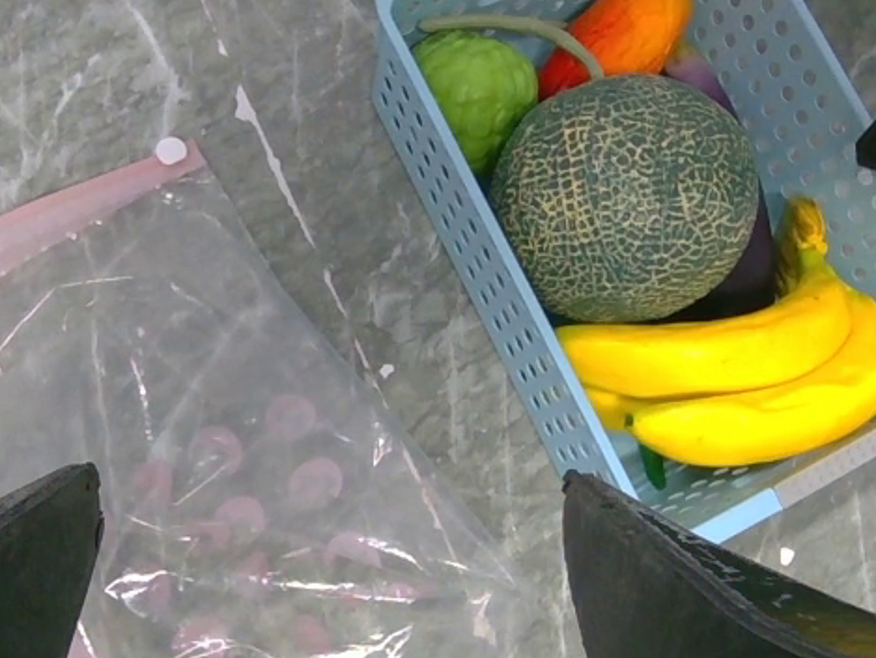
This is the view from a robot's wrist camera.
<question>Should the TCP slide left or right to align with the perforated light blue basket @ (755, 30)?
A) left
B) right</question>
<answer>B</answer>
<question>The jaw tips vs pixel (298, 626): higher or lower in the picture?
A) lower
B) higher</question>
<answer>B</answer>
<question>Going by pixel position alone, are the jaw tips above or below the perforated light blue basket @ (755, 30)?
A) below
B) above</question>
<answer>A</answer>
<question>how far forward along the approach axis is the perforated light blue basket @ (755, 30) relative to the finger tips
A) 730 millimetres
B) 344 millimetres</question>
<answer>B</answer>
